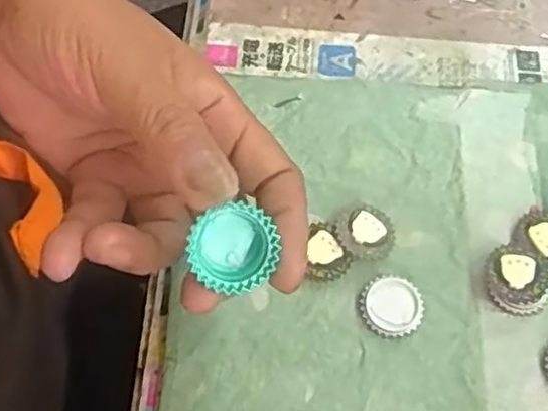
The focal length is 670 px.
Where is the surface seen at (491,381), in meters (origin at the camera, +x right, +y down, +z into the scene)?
(0.095, 0.077, 0.293)

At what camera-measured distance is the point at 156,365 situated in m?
0.30

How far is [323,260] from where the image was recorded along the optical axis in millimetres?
308

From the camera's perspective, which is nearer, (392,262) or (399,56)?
(392,262)

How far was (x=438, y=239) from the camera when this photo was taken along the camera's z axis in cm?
32.0

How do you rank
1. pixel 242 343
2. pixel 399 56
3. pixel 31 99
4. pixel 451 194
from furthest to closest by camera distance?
pixel 399 56, pixel 451 194, pixel 242 343, pixel 31 99

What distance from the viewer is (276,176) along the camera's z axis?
0.26m

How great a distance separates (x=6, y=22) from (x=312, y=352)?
180mm

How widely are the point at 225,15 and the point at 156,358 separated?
0.622 ft

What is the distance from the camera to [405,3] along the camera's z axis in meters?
0.38

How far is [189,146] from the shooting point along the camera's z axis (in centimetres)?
22.5

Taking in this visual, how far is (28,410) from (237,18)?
0.764 ft

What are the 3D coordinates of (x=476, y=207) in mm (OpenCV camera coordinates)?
(99, 1, 327)

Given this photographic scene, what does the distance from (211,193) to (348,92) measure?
150 millimetres

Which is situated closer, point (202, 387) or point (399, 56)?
point (202, 387)

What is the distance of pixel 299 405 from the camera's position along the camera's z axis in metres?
0.29

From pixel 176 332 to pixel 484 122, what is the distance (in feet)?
0.62

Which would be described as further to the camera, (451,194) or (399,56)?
(399,56)

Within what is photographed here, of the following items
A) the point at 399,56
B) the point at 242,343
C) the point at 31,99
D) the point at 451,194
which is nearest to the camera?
the point at 31,99

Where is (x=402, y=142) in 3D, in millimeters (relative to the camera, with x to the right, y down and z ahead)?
(65, -32, 341)

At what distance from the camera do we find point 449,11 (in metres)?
0.38

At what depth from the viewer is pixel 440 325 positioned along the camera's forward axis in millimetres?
303

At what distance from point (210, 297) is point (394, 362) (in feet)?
0.33
